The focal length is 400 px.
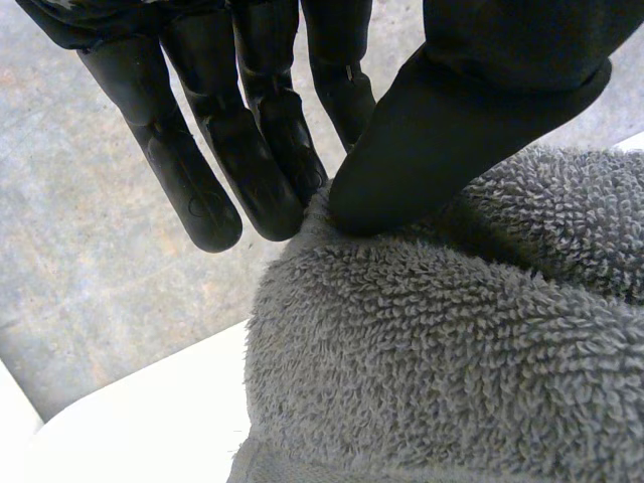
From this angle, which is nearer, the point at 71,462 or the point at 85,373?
the point at 71,462

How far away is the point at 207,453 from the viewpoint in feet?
1.07

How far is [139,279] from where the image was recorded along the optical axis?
0.55 metres

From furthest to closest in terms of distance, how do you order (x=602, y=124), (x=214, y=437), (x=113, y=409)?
(x=602, y=124)
(x=113, y=409)
(x=214, y=437)

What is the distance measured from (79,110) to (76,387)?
0.38m

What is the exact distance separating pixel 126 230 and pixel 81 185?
80mm

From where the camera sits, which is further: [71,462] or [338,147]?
[338,147]

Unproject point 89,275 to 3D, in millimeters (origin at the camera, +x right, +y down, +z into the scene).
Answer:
(-320, 42, 537)

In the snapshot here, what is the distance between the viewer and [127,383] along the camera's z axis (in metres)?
0.54

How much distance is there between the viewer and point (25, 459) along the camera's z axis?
0.45 metres

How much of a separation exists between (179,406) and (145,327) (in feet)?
0.60

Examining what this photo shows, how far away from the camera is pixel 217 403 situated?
0.40m

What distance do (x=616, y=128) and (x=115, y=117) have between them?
0.82 m

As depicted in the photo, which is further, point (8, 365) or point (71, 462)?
point (8, 365)

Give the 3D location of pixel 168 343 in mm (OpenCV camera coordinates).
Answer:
(-226, 144, 575)

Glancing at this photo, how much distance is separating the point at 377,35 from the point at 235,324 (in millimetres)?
482

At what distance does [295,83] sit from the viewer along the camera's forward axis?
1.842 feet

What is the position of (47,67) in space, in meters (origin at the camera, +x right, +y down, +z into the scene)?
(-0.342, -0.220, 0.487)

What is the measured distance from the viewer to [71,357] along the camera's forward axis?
1.799 feet

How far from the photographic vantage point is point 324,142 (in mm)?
584

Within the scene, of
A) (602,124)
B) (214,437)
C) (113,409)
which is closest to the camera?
(214,437)

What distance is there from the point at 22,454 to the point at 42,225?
0.911 feet

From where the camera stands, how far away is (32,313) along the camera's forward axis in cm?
52.8
